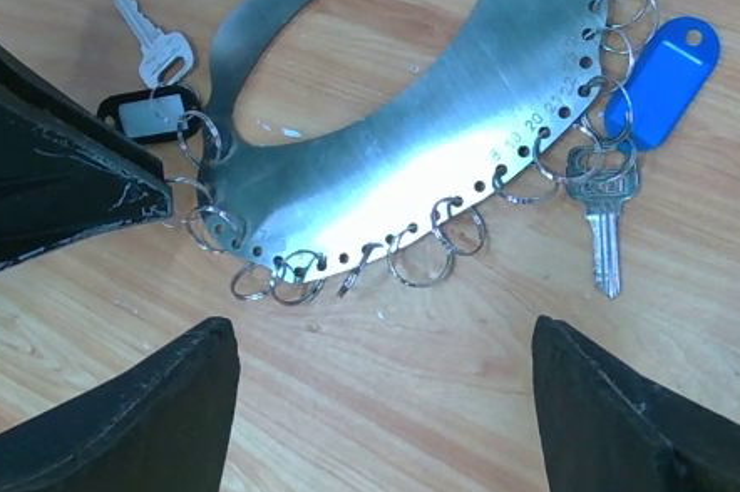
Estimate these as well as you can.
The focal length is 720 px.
Query: From the silver key at (601, 188), which vertical direction in the image leads to the blue tag at (675, 66)? Say up or down. Answer in JSON.
Result: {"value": "up"}
Query: Tell me if the gripper is on the right or left side of the blue tag at (675, 66) as shown in the photo. Answer in JSON.
Result: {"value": "left"}
Query: In this image, should the gripper shift left or right to narrow the gap between itself and the silver key at (601, 188)? Answer in JSON.
Result: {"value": "right"}
